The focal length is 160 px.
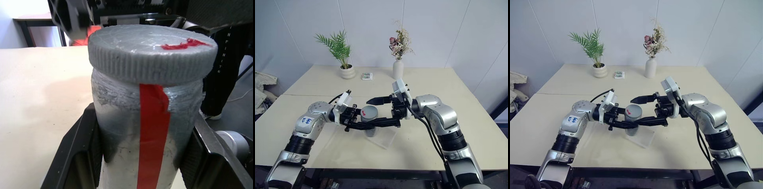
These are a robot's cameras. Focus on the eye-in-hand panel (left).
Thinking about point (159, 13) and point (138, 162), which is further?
point (159, 13)

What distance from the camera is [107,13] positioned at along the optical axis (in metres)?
0.100

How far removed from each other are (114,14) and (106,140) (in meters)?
0.079

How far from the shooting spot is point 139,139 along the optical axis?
5.9cm

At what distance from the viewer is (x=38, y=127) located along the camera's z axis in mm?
276

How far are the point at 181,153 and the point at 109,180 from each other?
0.133ft

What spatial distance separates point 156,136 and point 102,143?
2.7 centimetres

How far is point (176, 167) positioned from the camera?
73 millimetres

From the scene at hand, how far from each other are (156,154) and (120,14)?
8.6cm

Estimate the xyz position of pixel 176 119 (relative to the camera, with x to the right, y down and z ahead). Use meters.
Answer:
(0.018, 0.009, 0.057)

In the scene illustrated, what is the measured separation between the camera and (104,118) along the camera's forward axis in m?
0.061

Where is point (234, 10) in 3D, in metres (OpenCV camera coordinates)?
(0.055, -0.043, 0.078)

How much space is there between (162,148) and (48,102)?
33.0cm

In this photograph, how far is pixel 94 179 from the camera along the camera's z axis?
0.213 feet

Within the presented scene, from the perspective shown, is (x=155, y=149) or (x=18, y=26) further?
(x=18, y=26)

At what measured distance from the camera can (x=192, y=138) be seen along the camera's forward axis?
0.213ft

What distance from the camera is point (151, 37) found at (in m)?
0.064

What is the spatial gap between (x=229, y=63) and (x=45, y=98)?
3.212ft

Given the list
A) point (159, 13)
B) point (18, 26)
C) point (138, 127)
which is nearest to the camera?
point (138, 127)

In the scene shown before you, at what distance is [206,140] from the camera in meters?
0.061

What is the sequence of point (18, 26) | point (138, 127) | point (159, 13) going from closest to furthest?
point (138, 127), point (159, 13), point (18, 26)

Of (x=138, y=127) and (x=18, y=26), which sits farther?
(x=18, y=26)

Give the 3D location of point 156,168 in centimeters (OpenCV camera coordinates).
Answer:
(1.3, 3.2, 6.7)
